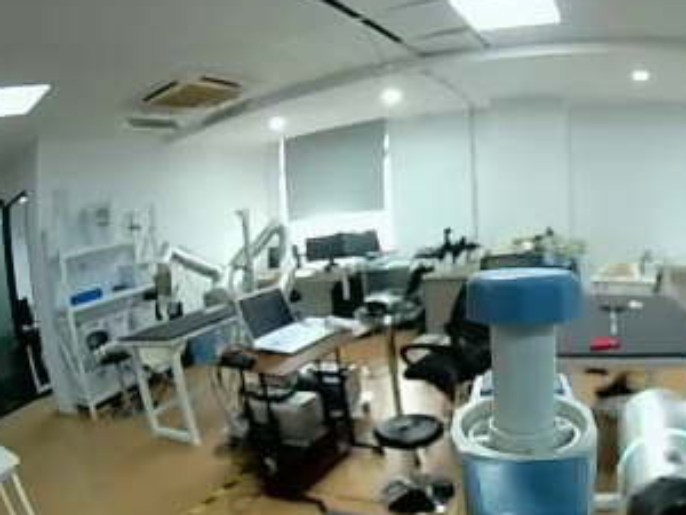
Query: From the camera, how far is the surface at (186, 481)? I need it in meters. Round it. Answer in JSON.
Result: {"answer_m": 2.58}
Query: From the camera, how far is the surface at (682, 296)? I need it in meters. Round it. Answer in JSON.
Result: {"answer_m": 3.93}
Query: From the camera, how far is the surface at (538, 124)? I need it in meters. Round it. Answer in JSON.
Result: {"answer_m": 4.68}
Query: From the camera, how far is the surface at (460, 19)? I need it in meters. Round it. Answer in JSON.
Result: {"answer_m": 2.99}
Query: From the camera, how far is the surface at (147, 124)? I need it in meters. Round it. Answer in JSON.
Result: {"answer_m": 4.27}
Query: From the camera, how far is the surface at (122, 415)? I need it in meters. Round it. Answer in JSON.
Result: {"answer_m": 3.86}
